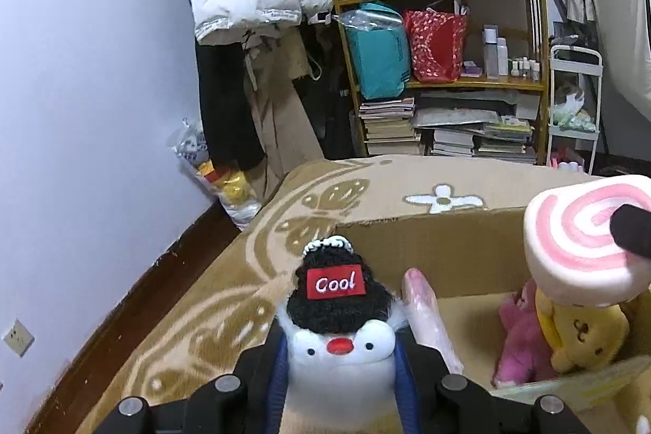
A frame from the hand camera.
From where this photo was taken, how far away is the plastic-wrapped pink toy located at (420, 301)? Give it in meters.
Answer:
I'd estimate 0.262 meters.
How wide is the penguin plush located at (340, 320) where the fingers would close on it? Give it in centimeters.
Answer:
Looks like 3.6 centimeters.
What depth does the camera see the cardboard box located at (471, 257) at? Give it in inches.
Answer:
10.9 inches or so.
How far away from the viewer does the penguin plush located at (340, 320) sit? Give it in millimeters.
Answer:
The depth is 95 millimeters.
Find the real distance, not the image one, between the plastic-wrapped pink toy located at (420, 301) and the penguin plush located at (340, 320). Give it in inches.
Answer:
Estimated: 7.1 inches.
